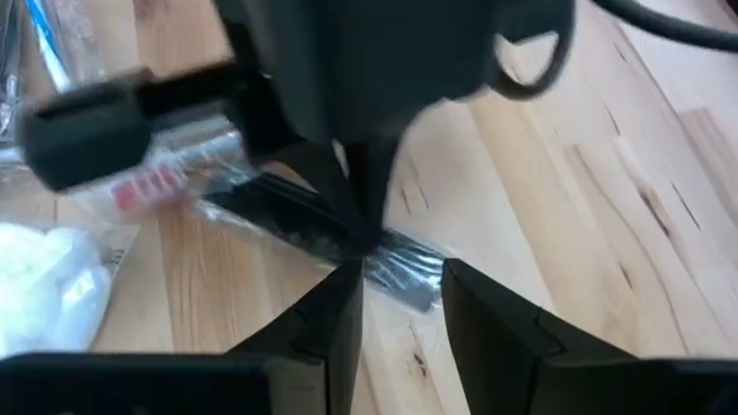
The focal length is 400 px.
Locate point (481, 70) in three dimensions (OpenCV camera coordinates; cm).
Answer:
(2.5, -3.1, 9.0)

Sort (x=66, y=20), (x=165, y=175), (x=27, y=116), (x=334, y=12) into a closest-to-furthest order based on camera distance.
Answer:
(x=334, y=12)
(x=27, y=116)
(x=165, y=175)
(x=66, y=20)

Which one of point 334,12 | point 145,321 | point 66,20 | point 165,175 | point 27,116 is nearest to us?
point 334,12

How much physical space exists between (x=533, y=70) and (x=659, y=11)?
120 millimetres

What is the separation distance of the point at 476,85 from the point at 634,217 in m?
0.179

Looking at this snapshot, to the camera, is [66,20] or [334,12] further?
[66,20]

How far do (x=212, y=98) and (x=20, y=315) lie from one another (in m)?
0.115

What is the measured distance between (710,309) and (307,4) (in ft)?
0.809

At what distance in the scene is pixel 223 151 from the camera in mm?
204

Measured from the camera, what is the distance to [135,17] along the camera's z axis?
9.13 inches

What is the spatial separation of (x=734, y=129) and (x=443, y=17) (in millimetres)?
276

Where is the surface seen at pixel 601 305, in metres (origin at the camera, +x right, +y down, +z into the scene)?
(0.116, 0.049, 0.199)

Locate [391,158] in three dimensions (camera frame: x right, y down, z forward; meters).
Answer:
(0.009, -0.020, 0.164)

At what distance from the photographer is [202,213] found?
19.3cm

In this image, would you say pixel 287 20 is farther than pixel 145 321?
No

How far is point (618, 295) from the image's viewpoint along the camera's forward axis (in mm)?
202

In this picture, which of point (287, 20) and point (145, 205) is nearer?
point (287, 20)

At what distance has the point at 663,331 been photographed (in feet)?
0.648

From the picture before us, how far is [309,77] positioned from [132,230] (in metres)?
0.152

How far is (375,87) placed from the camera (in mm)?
81

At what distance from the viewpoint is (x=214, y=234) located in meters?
0.191

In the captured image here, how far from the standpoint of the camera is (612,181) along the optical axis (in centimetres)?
22.6

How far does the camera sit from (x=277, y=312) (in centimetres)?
18.1
